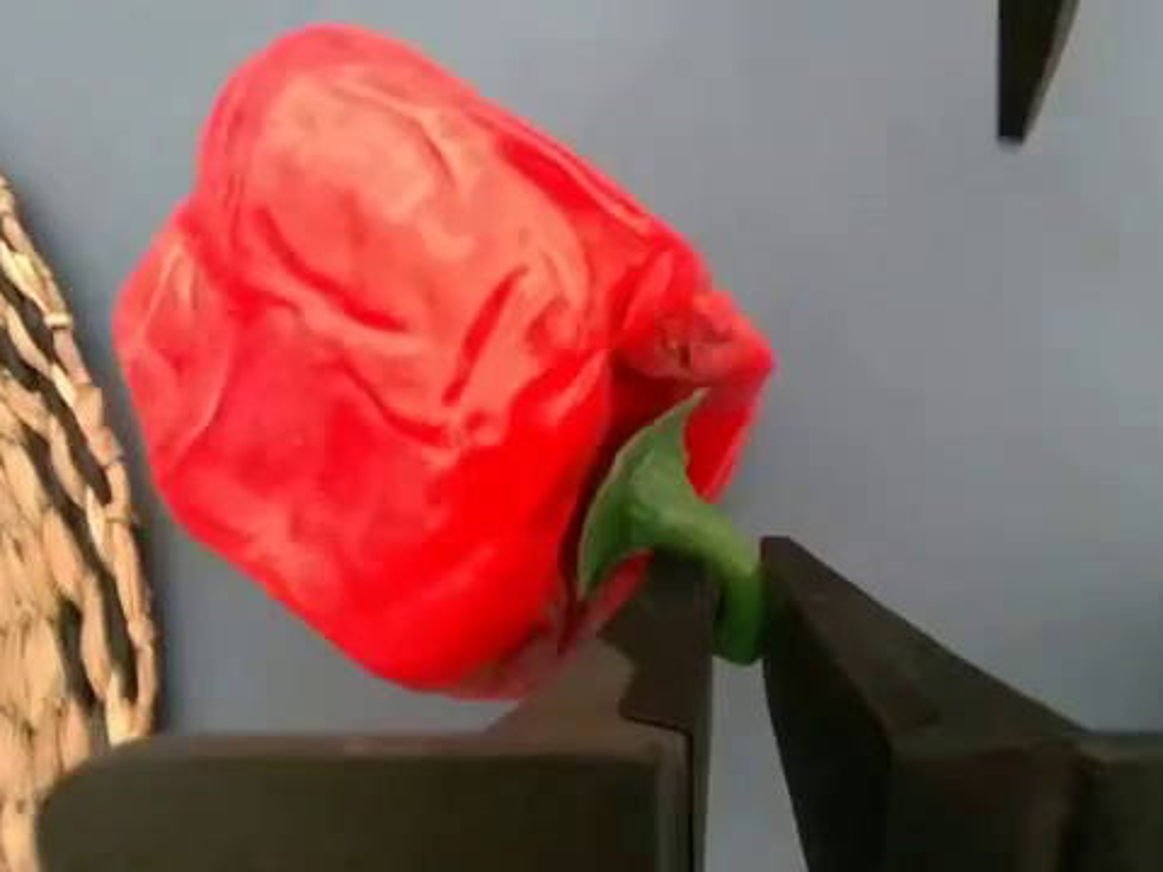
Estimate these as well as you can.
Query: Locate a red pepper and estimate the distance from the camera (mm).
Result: 413,366, 86 mm
